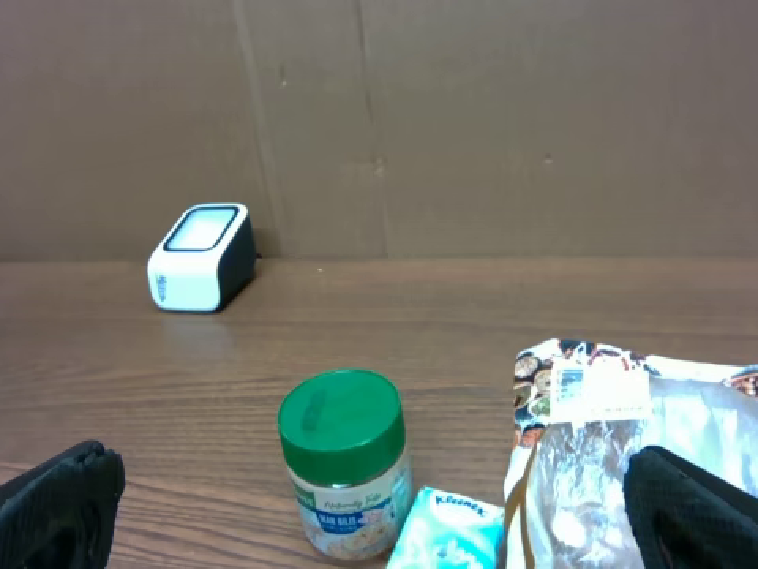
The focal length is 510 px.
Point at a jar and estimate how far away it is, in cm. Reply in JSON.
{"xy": [341, 427], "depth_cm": 25.7}
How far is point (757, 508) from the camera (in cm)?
6.9
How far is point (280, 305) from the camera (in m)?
0.57
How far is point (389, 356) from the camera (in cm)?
45.7
